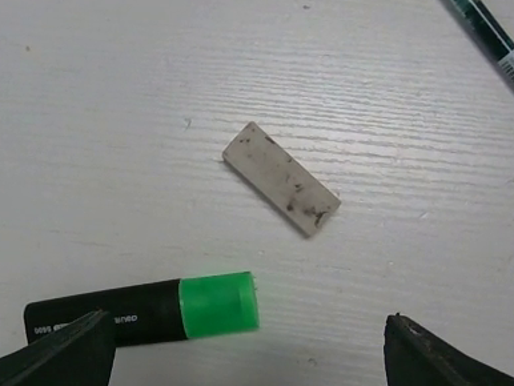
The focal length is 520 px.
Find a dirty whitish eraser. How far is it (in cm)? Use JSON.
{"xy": [253, 155], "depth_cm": 22.8}
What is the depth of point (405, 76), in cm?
23.6
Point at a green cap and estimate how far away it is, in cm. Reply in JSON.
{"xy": [220, 302], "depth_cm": 22.9}
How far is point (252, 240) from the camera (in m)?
0.242
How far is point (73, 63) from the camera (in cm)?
23.9
